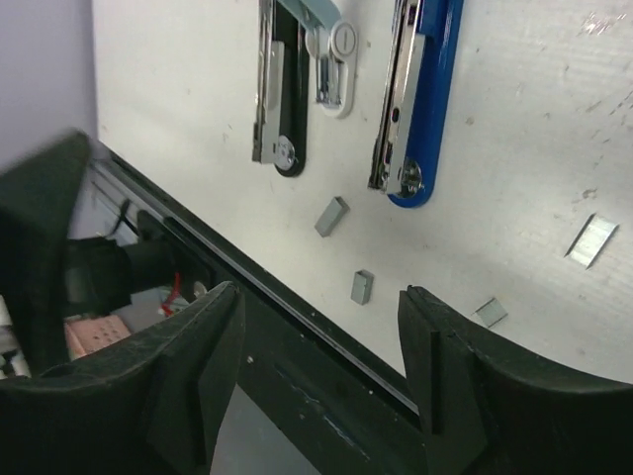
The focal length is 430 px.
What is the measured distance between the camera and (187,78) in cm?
47.6

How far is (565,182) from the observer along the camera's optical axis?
0.22 m

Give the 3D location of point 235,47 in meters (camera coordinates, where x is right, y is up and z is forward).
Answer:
(-0.075, 0.179, 0.404)

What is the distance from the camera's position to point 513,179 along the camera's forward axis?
24.1 centimetres

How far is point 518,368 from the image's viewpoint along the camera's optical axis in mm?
73

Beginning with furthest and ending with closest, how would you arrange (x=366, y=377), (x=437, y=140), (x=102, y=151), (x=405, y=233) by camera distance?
(x=102, y=151), (x=366, y=377), (x=405, y=233), (x=437, y=140)

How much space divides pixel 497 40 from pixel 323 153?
0.501 feet

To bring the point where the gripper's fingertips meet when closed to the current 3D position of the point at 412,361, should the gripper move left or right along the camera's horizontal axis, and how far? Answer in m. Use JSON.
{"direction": "right", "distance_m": 0.027}

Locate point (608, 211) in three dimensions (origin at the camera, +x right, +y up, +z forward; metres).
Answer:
(0.147, 0.013, 0.210)

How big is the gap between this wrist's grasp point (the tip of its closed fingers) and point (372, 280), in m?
0.19

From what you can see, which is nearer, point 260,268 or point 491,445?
point 491,445

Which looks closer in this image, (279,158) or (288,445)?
(279,158)

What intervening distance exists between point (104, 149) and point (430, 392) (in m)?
0.74

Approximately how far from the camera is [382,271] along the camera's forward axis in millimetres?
325

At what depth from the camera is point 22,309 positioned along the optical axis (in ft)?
0.67

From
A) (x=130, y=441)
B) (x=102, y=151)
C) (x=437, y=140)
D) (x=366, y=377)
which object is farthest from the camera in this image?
(x=102, y=151)

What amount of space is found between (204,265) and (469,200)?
1.119 ft

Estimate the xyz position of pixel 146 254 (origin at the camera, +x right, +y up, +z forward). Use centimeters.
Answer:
(-20.9, -2.1, 53.5)

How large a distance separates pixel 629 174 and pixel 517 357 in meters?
0.17

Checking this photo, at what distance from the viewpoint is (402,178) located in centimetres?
27.6

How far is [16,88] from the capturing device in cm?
62.6

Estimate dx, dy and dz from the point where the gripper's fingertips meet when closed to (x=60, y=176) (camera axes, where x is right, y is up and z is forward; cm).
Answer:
(-11.5, 4.5, 4.3)

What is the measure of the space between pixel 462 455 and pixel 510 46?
223 mm

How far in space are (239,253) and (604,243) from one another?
34.5 centimetres

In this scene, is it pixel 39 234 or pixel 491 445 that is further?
pixel 39 234

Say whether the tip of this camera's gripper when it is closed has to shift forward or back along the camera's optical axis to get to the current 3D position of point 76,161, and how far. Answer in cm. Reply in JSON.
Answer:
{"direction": "forward", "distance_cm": 4.1}

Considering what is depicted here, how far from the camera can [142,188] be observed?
617 mm
